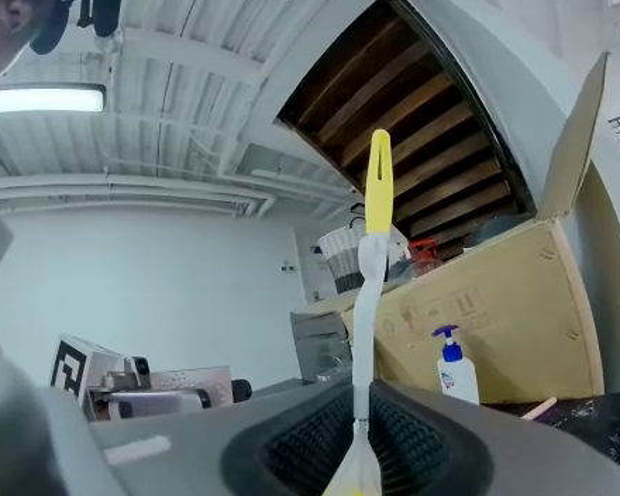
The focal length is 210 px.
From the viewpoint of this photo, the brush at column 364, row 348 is 9 cm away.
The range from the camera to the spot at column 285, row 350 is 250 cm.
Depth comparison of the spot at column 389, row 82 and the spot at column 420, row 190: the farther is the spot at column 420, row 190.
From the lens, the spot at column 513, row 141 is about 106 cm away.
